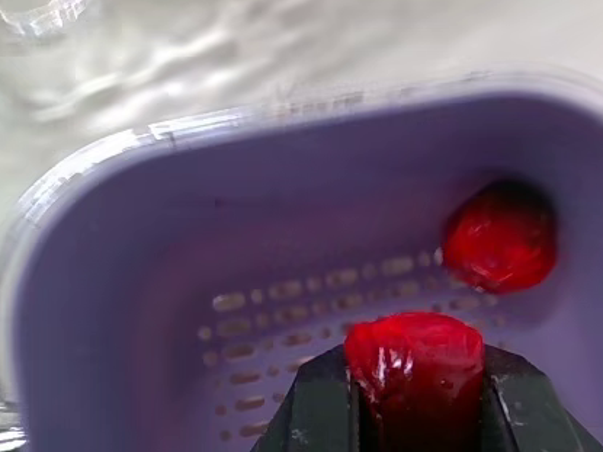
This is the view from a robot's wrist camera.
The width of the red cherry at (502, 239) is 1.2 inches.
